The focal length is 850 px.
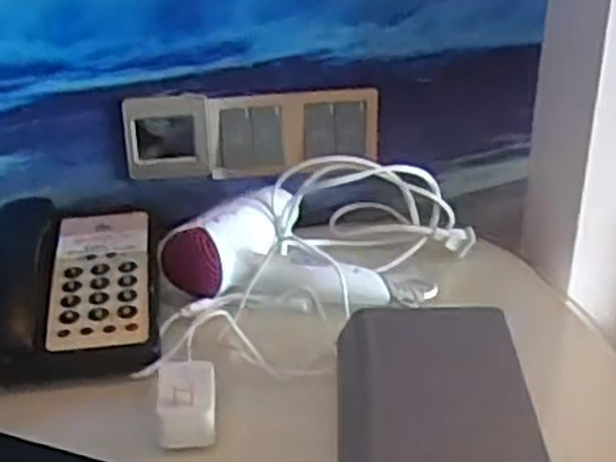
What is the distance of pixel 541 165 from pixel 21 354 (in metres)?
0.545

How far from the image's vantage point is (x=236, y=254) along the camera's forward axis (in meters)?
0.769

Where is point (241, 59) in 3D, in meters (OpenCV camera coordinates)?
(-0.067, -0.171, 0.843)

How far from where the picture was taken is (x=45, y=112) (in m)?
0.829

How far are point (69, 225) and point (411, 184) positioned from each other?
1.079 ft

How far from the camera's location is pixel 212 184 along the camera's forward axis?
35.56 inches

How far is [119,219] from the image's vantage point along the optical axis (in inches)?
31.92

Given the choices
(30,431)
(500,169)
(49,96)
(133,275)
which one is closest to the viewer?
(30,431)

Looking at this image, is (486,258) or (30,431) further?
(486,258)

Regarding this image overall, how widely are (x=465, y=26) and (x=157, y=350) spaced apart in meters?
0.444

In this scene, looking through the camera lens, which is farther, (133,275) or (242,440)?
(133,275)

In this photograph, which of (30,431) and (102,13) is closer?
(30,431)

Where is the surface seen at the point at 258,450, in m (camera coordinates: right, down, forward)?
(-0.037, 0.165, 0.641)

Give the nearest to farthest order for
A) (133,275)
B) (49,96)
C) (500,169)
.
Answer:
(133,275)
(49,96)
(500,169)

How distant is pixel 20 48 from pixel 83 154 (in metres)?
0.131

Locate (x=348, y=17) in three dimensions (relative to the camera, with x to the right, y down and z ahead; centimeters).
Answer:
(3.9, -21.0, 83.6)

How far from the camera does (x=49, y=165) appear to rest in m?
0.866

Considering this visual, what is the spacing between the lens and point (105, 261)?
0.755 meters

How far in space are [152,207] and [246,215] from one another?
0.152 meters

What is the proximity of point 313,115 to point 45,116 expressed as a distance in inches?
10.82

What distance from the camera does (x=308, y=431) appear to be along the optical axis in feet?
2.178

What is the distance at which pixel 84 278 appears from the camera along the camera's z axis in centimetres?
73.9

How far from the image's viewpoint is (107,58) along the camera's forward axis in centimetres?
81.0
